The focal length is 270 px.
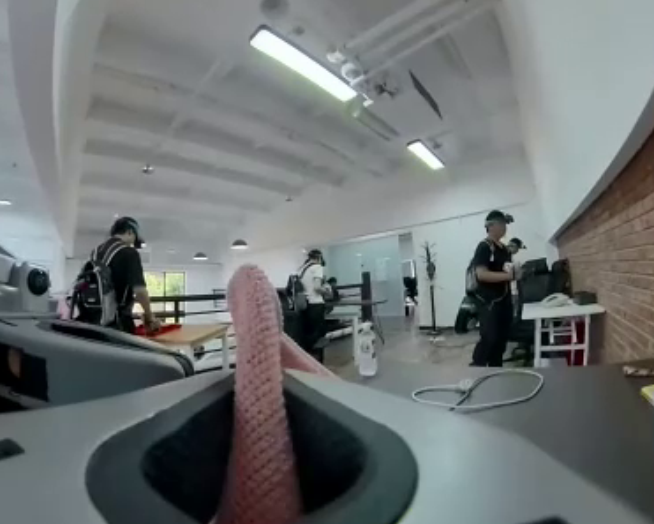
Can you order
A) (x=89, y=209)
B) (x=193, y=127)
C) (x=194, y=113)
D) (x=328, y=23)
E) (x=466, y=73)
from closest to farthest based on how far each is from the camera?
1. (x=328, y=23)
2. (x=466, y=73)
3. (x=194, y=113)
4. (x=193, y=127)
5. (x=89, y=209)

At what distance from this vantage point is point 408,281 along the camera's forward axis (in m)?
6.01

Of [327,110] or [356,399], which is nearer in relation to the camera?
[356,399]

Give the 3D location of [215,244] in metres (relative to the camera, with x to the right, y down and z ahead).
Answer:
(-2.408, -0.366, 5.428)

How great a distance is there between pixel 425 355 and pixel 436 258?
2.19m

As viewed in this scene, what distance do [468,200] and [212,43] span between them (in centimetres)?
489.2

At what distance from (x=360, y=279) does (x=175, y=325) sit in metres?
4.58

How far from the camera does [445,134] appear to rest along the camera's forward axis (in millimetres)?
3905

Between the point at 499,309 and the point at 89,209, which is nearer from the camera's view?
the point at 499,309

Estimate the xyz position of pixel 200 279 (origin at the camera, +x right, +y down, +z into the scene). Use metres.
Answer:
(-2.620, 0.410, 5.109)

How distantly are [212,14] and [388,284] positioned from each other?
18.514ft

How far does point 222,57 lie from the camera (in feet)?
6.45

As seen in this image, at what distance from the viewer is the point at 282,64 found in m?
2.42

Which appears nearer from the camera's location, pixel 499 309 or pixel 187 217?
pixel 499 309

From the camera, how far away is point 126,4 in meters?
1.19

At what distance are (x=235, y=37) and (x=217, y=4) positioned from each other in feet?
1.36

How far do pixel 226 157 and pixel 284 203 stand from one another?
1.99 metres

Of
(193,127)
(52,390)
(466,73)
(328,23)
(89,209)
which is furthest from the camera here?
(89,209)

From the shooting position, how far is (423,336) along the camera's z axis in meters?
5.16

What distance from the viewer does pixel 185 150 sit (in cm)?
373.3

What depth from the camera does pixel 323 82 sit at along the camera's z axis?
214.2cm

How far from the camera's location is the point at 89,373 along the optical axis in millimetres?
71

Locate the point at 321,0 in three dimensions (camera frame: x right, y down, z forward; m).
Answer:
(0.083, -2.102, 1.611)
